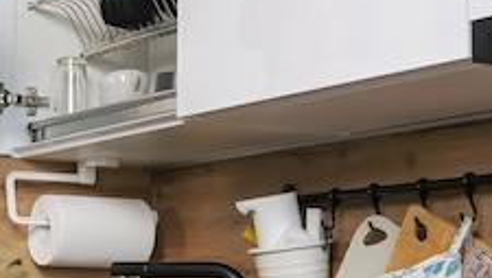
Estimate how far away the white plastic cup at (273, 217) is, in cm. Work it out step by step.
Opposite edges: (235, 202), (322, 241)
Real size ≈ 15.4 cm
Apparent size = √((322 − 235)² + (241 − 202)²) = 95 px
Focal length ≈ 1460 px
Distance from the camera = focal length × real size / apparent size = 1460 × 15.4 / 95 = 236.7 cm
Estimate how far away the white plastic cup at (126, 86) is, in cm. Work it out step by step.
Opposite edges: (99, 86), (146, 86)
Real size ≈ 8.2 cm
Apparent size = 146 − 99 = 47 px
Distance from the camera = focal length × real size / apparent size = 1460 × 8.2 / 47 = 254.7 cm
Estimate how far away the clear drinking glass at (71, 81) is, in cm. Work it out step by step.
Opposite edges: (73, 55), (71, 114)
Real size ≈ 10.6 cm
Apparent size = √((73 − 71)² + (114 − 55)²) = 59 px
Distance from the camera = focal length × real size / apparent size = 1460 × 10.6 / 59 = 262.3 cm
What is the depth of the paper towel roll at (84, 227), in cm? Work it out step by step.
Opposite edges: (27, 230), (156, 233)
Real size ≈ 23.3 cm
Apparent size = √((156 − 27)² + (233 − 230)²) = 129 px
Distance from the camera = focal length × real size / apparent size = 1460 × 23.3 / 129 = 263.7 cm
